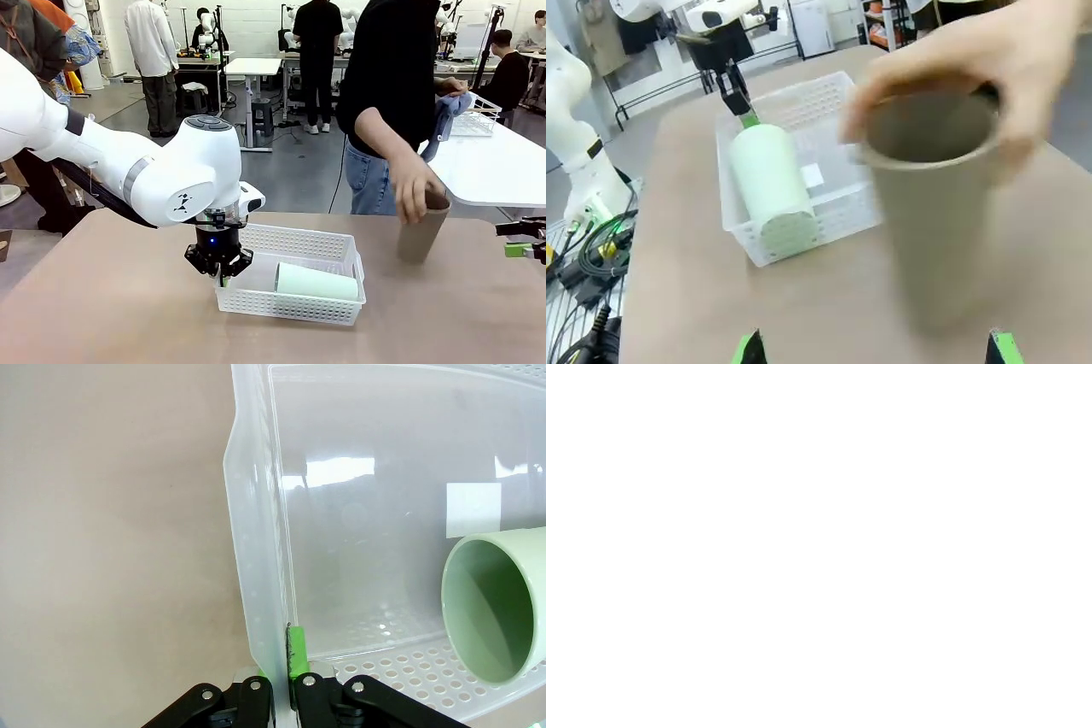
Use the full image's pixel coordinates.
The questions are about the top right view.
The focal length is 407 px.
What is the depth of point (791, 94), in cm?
58.8
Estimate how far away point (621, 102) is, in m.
3.337
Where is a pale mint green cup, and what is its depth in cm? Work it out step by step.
Position in the image: (773, 181)
Endpoints: (742, 201), (802, 180)
Size in pixels = sqrt((802 - 742)**2 + (201 - 180)**2) = 64 px
Real size ~ 7.0 cm
Distance = focal length * real size / size in pixels = 407 * 7.0 / 64 = 44.5 cm
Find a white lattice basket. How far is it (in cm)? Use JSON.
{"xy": [823, 100], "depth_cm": 61.6}
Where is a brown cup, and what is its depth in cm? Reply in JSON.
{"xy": [934, 223], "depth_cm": 23.0}
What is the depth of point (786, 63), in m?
3.714
